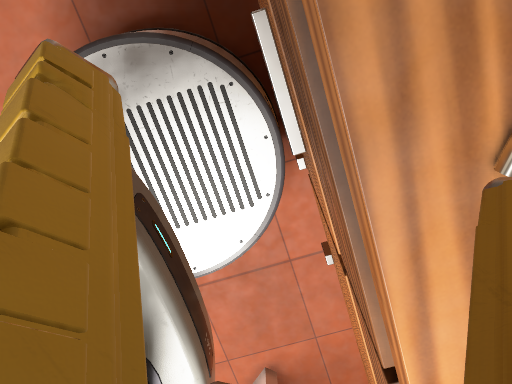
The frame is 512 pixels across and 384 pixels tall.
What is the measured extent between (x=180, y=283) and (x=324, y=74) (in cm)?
20.4

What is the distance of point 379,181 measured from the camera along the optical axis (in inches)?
11.34

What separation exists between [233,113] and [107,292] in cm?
88.0

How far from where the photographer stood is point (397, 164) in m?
0.284

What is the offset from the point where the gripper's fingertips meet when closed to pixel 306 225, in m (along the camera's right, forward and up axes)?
(0.141, 1.167, -0.081)

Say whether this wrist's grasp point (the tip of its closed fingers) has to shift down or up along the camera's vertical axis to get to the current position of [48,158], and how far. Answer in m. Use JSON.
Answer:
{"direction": "up", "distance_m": 0.021}

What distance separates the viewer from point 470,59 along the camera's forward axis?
10.25 inches

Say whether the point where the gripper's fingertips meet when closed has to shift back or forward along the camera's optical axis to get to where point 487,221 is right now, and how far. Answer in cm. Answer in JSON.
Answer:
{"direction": "back", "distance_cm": 2.9}

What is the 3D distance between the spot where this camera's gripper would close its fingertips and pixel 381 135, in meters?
0.167

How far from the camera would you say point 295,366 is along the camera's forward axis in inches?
58.93

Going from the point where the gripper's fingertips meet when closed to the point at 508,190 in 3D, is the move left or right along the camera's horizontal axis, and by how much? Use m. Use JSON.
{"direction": "right", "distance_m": 0.058}

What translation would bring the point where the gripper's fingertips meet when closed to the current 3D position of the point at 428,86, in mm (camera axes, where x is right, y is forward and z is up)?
(97, 131, 78)

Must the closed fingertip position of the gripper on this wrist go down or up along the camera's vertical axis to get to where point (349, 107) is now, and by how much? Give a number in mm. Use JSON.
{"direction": "up", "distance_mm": 66}

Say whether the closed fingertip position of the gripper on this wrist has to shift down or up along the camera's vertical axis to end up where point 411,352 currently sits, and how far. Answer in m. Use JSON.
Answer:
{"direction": "down", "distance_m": 0.106}

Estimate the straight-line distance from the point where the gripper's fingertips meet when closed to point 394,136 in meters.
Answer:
0.171

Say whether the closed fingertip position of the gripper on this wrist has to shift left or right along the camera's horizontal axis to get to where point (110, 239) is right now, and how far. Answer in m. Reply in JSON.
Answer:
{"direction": "left", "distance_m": 0.028}

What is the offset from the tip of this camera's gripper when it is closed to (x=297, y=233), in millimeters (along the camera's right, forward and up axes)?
(116, 1176, -105)

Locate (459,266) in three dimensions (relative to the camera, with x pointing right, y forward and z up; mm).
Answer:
(141, 313, -52)

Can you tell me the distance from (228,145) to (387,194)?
68.3 cm

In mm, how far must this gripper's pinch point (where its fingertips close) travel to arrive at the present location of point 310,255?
1227
